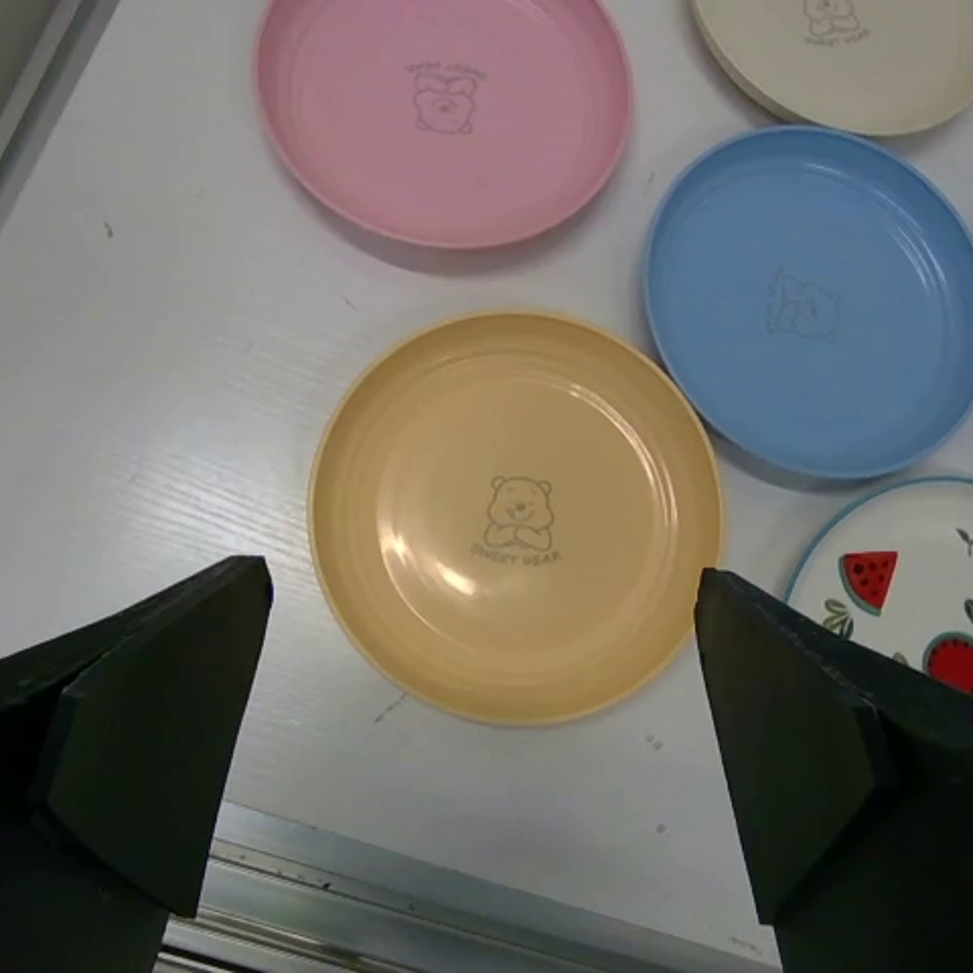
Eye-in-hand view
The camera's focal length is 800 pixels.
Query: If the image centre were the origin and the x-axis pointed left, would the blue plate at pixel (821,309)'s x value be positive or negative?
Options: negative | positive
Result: negative
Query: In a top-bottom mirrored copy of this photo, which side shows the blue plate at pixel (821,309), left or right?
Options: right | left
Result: right
